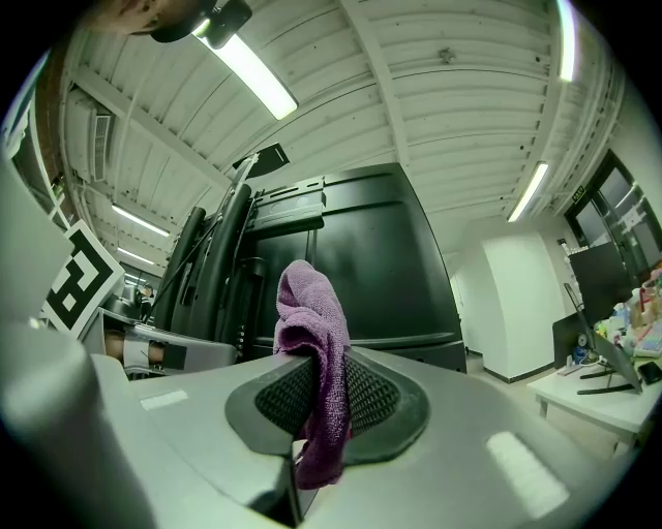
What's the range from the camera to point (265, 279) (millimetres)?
That's 369 mm.
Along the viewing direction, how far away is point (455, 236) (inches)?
Point (455, 236) sits about 97.8 in away.
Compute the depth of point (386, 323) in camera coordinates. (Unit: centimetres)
Maybe 25.2 cm.
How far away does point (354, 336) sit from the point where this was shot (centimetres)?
Depth: 25.6 cm.
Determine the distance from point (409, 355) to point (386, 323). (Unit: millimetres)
My estimate is 65 mm.
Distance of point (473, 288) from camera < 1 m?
no
